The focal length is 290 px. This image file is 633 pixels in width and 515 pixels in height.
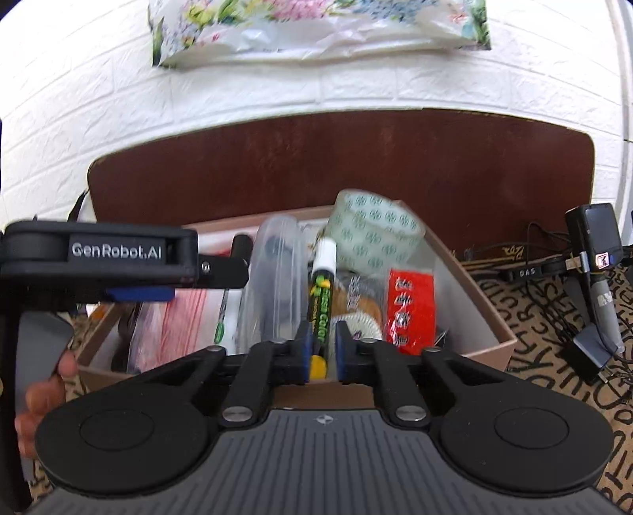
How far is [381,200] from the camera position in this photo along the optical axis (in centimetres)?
30.2

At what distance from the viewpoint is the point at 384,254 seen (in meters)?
0.244

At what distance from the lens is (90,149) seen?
0.330 metres

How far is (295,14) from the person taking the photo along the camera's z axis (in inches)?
10.16

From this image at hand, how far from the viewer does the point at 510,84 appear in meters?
0.333

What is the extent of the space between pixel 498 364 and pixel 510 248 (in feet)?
1.108

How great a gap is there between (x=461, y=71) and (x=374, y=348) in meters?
0.415

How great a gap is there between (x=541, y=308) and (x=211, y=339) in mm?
377

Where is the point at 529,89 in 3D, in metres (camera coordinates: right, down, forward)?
(0.329, -0.274, 0.335)

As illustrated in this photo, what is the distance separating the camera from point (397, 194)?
1.221 ft

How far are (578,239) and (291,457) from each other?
351mm

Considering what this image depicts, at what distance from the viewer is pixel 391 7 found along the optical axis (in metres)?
0.258

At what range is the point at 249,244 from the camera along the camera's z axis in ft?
0.808

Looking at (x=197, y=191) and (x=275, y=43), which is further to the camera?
(x=197, y=191)

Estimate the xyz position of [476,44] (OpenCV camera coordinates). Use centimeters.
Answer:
(19.1, -27.1, 26.5)

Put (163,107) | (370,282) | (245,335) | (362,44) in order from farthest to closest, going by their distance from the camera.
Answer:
(163,107)
(362,44)
(370,282)
(245,335)

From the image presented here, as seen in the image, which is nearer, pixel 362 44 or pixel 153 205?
pixel 362 44
